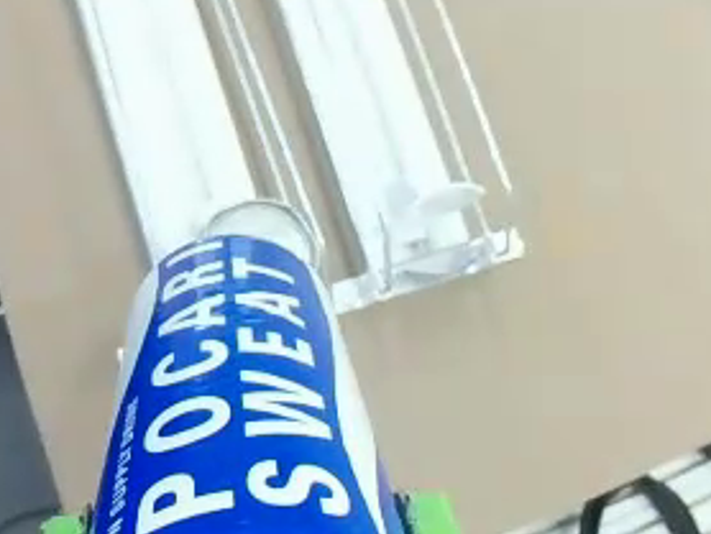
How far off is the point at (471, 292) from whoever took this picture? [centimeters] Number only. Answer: 55.5
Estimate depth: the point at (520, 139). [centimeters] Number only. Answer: 57.8
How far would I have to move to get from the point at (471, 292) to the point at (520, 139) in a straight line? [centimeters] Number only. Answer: 10.5
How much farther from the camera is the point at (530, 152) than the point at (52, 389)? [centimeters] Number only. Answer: 9.1
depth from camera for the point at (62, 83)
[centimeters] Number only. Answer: 51.7
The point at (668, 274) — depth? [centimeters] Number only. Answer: 58.9
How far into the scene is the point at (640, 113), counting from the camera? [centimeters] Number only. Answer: 60.3
